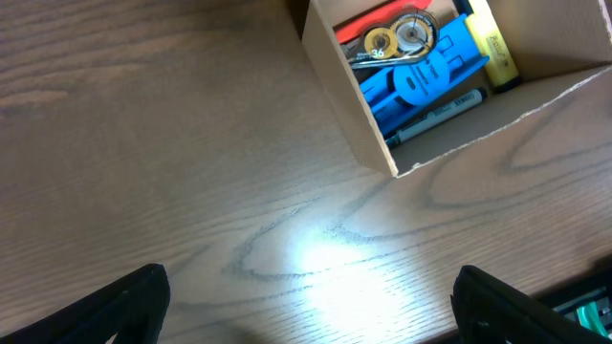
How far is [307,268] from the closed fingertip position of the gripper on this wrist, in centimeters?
23.9

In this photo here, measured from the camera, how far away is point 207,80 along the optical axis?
29.4 cm

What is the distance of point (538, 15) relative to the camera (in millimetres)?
244

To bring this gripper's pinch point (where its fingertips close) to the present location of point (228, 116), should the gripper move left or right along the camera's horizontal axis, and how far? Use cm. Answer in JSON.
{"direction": "left", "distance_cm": 7.7}

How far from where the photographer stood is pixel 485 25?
0.951 feet

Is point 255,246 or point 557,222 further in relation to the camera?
point 557,222

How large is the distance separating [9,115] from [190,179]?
6.71 inches

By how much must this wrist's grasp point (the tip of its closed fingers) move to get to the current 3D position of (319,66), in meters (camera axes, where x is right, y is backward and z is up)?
(0.011, -0.178, 0.127)

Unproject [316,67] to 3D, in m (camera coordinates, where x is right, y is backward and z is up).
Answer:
(0.007, -0.295, 0.100)

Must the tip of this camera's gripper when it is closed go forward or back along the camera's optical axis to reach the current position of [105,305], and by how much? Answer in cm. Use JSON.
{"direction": "back", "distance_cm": 2.7}

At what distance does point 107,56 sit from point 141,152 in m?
0.092

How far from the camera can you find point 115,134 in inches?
11.48

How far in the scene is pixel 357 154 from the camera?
0.310m

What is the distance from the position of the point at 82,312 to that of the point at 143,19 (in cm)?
29.5

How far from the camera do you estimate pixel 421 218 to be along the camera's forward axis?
0.330 metres

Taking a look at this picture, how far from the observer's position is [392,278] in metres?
0.335

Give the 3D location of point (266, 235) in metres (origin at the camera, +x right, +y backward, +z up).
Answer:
(-0.043, -0.316, -0.064)

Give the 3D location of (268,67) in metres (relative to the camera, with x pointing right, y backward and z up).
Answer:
(-0.039, -0.297, 0.101)

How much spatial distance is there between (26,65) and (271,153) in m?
0.233

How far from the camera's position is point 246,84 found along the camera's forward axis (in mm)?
297

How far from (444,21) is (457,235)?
222 mm

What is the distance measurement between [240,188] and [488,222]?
268 millimetres

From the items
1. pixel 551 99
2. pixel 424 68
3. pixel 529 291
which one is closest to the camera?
pixel 551 99

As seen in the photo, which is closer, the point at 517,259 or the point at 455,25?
the point at 455,25

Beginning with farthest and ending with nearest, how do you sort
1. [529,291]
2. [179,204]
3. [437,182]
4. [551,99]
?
[529,291] → [437,182] → [179,204] → [551,99]

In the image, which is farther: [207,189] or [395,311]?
[395,311]

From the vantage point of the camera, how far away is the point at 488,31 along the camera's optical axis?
290mm
